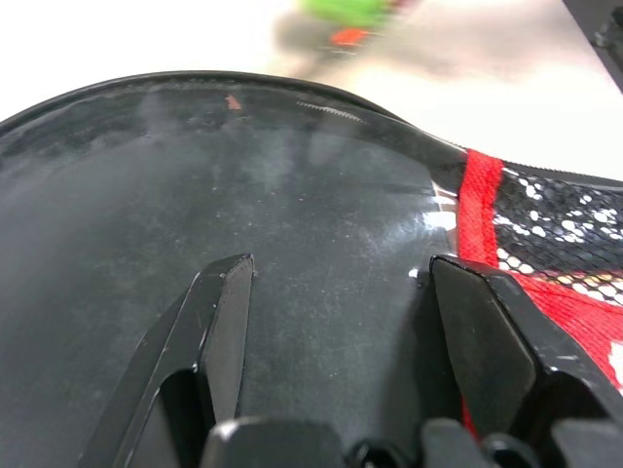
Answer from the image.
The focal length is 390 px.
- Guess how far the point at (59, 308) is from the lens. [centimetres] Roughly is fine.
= 10
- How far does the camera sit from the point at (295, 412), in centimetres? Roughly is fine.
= 9
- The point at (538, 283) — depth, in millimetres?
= 106
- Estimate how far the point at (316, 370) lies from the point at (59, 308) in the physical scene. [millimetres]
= 70
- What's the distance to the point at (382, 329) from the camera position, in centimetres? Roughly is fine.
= 10
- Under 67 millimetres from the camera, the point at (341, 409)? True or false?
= false
